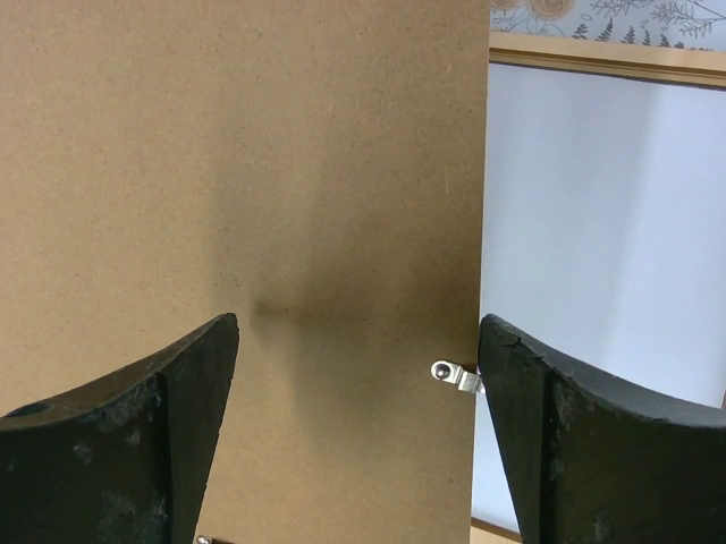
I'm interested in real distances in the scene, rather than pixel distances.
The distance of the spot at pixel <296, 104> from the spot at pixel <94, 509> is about 11.3 centimeters.
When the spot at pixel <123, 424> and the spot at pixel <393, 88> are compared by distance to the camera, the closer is the spot at pixel <123, 424>.
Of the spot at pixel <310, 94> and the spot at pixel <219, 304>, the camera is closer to the spot at pixel <310, 94>.
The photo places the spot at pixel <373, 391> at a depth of 15.5 centimeters.
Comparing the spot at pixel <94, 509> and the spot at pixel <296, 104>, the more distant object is the spot at pixel <296, 104>.
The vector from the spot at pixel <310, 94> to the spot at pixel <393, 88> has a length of 2.5 centimeters.
